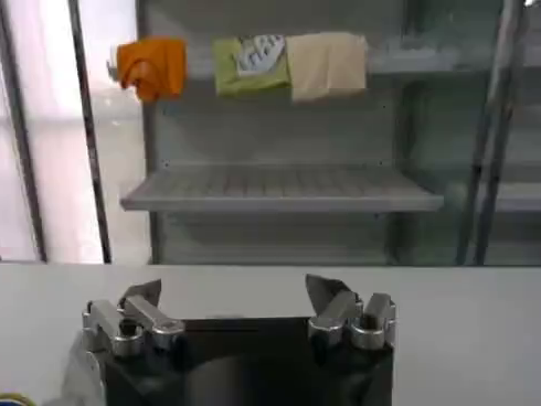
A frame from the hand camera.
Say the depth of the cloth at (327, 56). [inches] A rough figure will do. 36 in
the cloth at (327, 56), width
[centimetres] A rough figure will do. 19 cm
